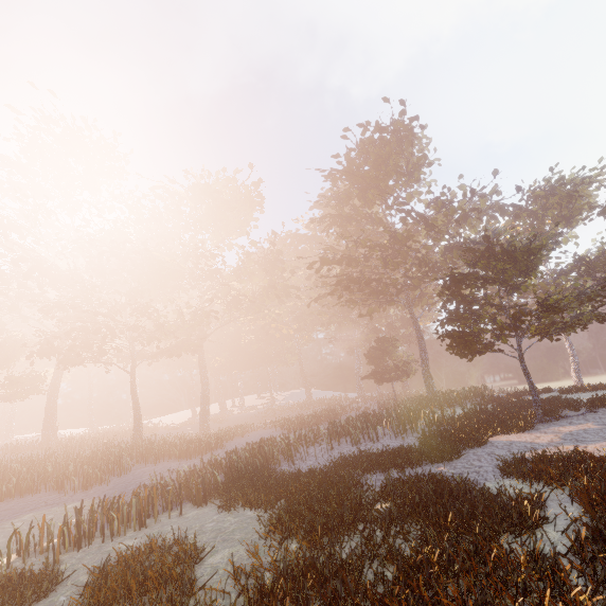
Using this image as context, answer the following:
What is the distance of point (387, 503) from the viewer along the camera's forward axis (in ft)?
28.9

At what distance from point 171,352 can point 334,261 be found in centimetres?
2192

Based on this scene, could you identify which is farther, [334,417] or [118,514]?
[334,417]

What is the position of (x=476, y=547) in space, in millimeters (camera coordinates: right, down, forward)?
(2823, 3992, 5571)

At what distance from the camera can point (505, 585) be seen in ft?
15.9

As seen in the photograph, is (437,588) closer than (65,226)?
Yes

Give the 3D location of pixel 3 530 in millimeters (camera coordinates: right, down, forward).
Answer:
(-13620, 10322, 14922)

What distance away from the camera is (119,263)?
35021 millimetres

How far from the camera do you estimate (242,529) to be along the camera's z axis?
8956 millimetres

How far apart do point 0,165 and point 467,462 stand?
58885 mm

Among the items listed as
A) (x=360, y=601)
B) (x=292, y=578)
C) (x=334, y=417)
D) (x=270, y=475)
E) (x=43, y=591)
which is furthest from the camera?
(x=334, y=417)

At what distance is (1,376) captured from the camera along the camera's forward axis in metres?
58.1

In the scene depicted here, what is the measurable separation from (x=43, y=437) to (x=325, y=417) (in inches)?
1307

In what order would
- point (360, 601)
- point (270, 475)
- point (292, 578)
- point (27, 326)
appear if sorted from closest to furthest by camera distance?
point (360, 601)
point (292, 578)
point (270, 475)
point (27, 326)

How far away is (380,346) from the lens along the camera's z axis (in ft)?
127

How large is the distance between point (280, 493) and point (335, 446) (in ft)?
29.1

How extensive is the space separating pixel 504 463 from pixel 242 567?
7.58m

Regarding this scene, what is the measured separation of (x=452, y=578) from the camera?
15.8ft

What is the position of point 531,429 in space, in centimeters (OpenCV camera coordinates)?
(941, 523, 1420)

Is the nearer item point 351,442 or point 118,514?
point 118,514

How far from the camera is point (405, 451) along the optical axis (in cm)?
1343

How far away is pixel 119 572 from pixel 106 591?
0.66m

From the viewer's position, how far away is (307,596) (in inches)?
195
